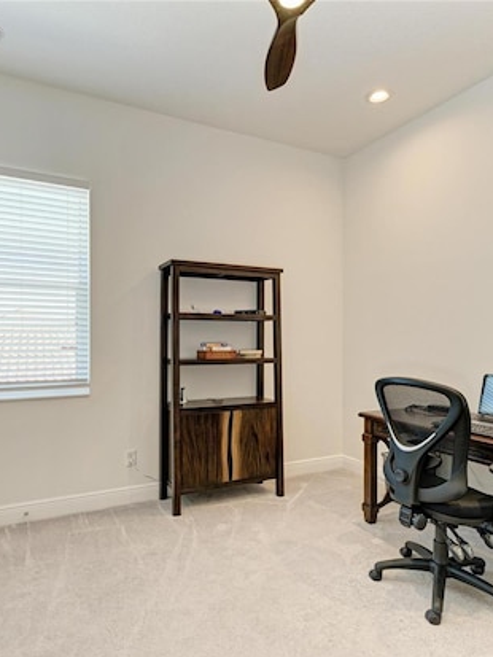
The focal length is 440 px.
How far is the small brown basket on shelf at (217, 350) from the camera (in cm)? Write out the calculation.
Endpoints: (196, 351), (238, 351)
True size ≈ 32.9 cm
Size in the image = 238 - 196 = 42 px
Distance from the camera = focal length × true size / size in the image = 440 × 32.9 / 42 = 344.7 cm
